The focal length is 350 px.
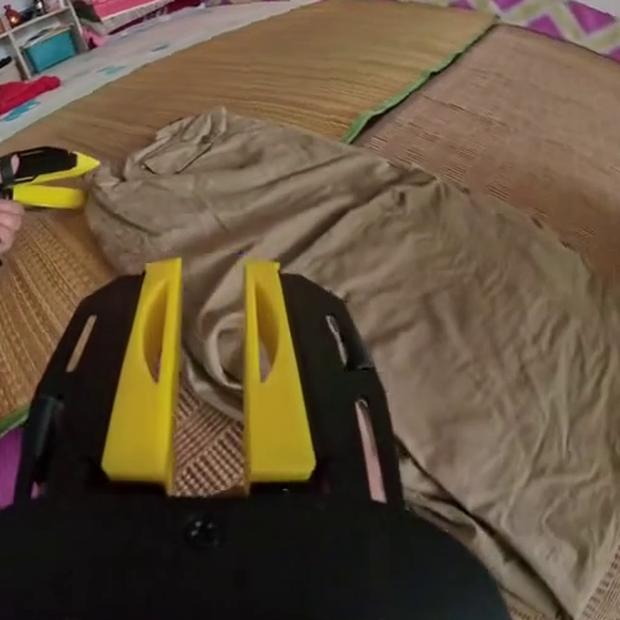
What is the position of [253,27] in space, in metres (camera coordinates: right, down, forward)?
(-0.168, -1.158, 1.152)

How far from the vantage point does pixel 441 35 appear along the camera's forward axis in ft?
3.066

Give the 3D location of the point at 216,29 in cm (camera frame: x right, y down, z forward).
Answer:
(-35.3, -126.4, 122.9)

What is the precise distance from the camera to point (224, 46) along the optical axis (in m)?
1.003

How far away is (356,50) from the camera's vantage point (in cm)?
85.8

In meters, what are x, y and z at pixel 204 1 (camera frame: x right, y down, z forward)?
(-0.619, -2.180, 1.809)

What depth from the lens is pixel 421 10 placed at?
1.177 m

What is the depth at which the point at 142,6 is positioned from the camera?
1.478 meters

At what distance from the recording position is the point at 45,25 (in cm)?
135.6

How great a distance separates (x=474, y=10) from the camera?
1.191 m

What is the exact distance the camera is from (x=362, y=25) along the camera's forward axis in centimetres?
102.8

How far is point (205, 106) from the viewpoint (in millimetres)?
683
